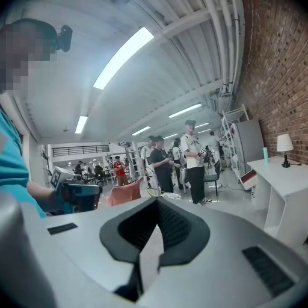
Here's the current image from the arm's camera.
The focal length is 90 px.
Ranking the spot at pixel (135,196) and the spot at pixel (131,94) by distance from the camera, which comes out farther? The spot at pixel (131,94).
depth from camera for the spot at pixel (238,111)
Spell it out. Six feet.
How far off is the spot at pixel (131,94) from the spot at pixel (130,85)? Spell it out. One foot.
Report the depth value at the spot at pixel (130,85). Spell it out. Six feet.
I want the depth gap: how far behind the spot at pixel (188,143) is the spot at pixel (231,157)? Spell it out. Four feet.
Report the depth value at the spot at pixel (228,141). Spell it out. Eight feet.
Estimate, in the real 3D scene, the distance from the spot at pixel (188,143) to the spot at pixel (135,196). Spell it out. Four feet.
